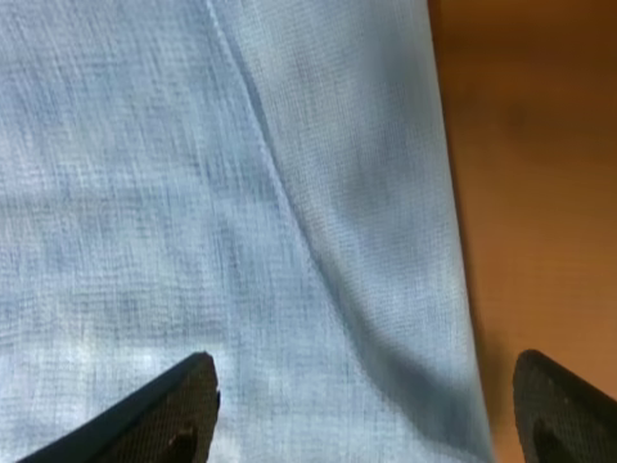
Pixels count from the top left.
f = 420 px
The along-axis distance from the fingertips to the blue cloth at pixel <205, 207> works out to 75 millimetres.
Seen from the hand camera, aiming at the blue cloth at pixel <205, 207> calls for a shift up.
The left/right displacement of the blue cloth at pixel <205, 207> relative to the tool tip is 59 millimetres left.
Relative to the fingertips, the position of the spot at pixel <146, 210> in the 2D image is higher.
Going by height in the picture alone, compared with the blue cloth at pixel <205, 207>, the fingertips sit lower.
